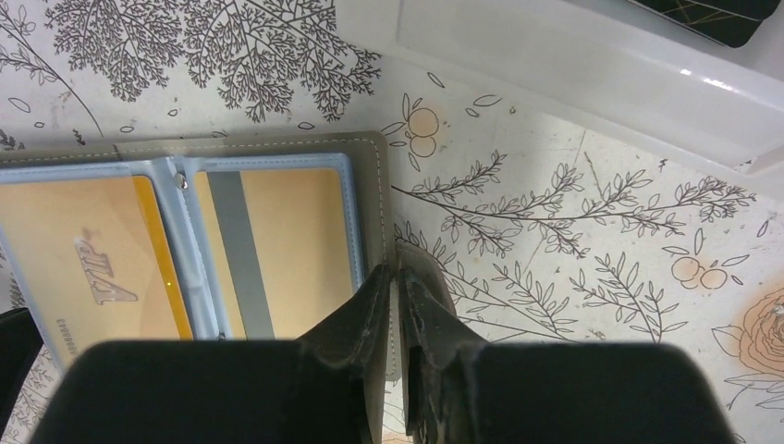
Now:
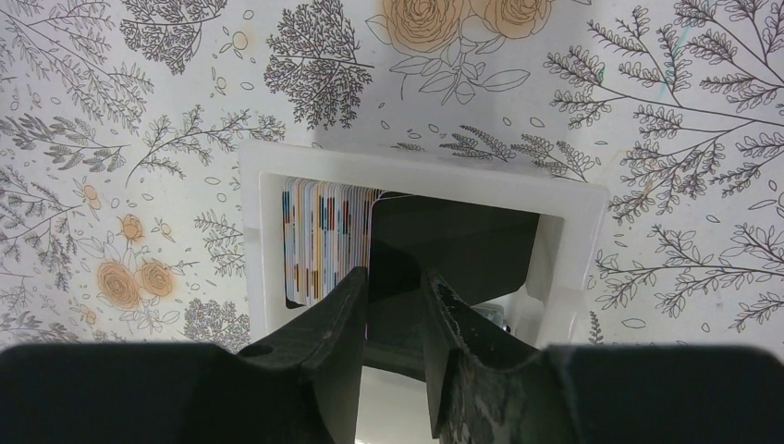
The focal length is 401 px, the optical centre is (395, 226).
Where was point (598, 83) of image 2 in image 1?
out of view
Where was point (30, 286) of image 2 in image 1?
out of view
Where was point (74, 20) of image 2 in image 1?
out of view
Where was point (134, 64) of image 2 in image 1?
out of view
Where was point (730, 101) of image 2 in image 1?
out of view
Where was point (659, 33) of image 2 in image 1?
out of view
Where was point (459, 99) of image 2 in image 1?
out of view
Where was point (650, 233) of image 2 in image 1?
out of view
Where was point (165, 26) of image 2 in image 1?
out of view
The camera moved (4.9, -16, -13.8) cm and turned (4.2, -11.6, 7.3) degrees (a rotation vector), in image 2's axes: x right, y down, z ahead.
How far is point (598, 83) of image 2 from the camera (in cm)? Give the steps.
Same point in image 1: out of view, so can't triangulate
Depth by eye ~ 16.9 cm
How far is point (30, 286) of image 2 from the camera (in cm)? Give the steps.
Same point in image 1: out of view, so can't triangulate
Depth by eye ~ 32.8 cm
